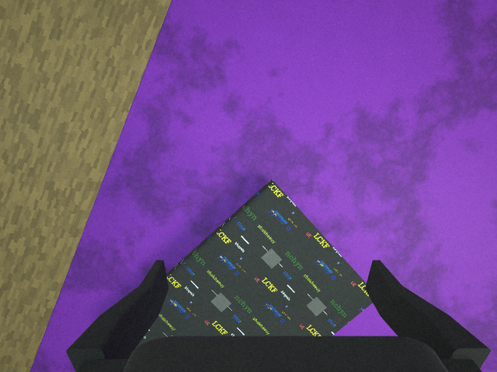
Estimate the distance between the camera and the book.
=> 21.1 cm
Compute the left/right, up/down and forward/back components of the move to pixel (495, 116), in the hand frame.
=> 21.2 cm to the right, 6.1 cm up, 12.9 cm forward
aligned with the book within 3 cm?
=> No
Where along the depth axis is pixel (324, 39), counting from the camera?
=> 21.3 cm
